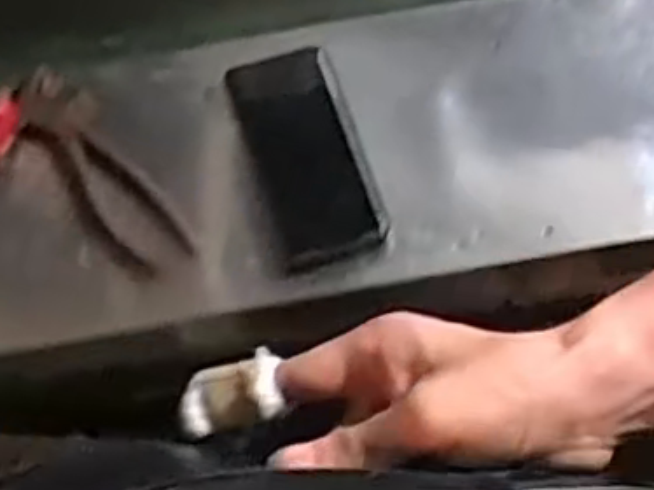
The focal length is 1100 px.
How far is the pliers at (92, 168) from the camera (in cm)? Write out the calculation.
Opposite edges: (27, 77), (166, 267)
Real size across the view: about 18.1 cm
Apparent size = sqrt((166 - 27)^2 + (267 - 77)^2) = 235 px
Depth = focal length * real size / apparent size = 1100 * 18.1 / 235 = 84.7 cm
